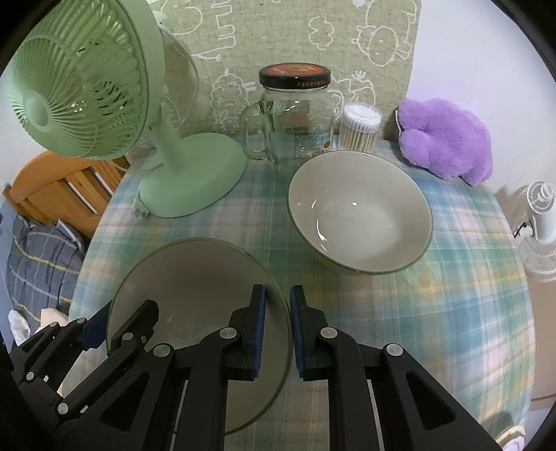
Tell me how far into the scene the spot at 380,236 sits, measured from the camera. 196 mm, roughly.
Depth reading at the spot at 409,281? Roughly 185 mm.
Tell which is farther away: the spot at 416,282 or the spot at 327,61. The spot at 327,61, it's more distant.
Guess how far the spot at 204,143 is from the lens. The spot at 204,143 sits about 294 mm away.
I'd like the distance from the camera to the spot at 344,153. Roughly 186 mm.
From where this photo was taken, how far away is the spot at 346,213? Close to 204 mm.
